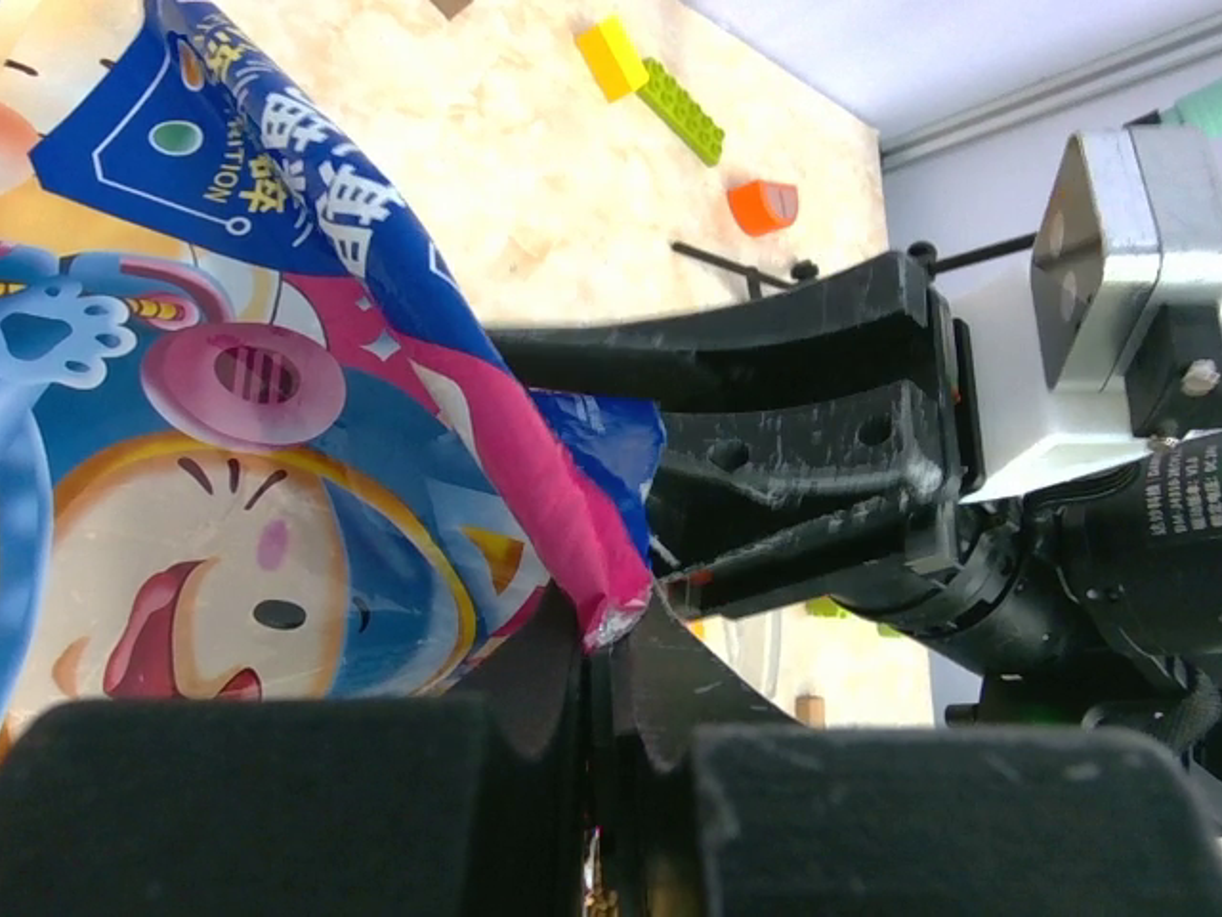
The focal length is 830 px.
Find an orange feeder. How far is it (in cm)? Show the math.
Pixel: (762, 201)
Edge pixels: (734, 216), (798, 194)
Size in the image = √((798 - 734)² + (216 - 194)²) = 68 px
Physical size ≈ 6.1 cm
Distance = focal length · physical size / size in the image = 830 · 6.1 / 68 = 74.5 cm
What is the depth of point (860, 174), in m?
0.896
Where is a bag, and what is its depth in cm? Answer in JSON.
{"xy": [184, 469], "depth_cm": 15.1}
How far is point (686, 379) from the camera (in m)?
0.216
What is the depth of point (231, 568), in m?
0.150
